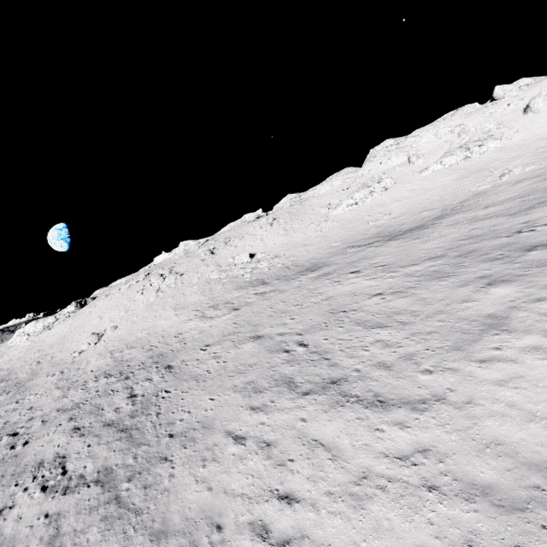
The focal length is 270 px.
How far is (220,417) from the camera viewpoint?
40.5ft

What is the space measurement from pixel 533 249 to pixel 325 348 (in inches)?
500

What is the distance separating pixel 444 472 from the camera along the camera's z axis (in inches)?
288

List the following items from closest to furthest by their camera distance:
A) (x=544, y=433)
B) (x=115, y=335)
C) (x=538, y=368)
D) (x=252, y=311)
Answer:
(x=544, y=433), (x=538, y=368), (x=252, y=311), (x=115, y=335)

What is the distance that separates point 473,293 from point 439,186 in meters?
32.8

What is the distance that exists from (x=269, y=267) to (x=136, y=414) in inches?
928

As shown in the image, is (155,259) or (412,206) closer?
(412,206)

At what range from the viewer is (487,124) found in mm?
46219

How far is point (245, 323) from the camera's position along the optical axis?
2153 centimetres

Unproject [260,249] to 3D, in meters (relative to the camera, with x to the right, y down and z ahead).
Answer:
(-2.08, -3.70, 43.03)

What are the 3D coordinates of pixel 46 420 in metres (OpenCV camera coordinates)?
(-15.12, 9.82, 18.22)

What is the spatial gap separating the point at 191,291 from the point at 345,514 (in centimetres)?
3237

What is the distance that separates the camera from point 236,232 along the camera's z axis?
175 ft

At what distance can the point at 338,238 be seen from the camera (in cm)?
3850

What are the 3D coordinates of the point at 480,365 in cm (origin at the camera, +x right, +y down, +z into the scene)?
(749, 332, 988)

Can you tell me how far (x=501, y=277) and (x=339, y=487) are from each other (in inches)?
510

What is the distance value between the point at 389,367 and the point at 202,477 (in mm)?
8292

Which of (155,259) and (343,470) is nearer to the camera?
(343,470)

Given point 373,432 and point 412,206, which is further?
point 412,206

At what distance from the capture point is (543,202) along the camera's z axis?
2097cm

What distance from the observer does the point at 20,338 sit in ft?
151

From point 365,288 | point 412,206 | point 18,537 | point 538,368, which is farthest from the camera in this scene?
point 412,206

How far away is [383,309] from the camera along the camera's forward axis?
15750 millimetres
